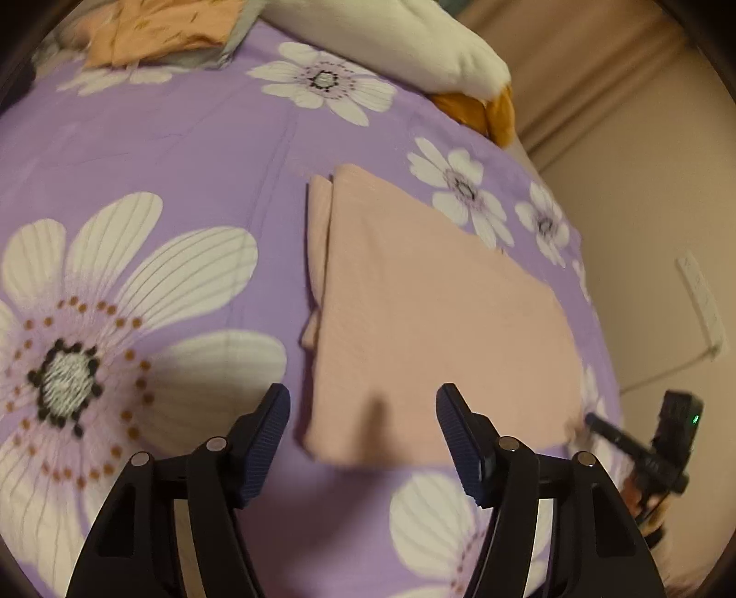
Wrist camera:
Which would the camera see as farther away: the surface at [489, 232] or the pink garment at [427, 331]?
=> The surface at [489, 232]
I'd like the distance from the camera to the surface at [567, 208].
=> 109.4 centimeters
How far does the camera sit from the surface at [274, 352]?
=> 14.7 centimeters
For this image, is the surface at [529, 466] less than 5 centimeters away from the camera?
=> No
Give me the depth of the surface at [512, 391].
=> 23.6 centimeters
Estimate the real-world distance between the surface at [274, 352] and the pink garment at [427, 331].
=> 11.4 centimeters
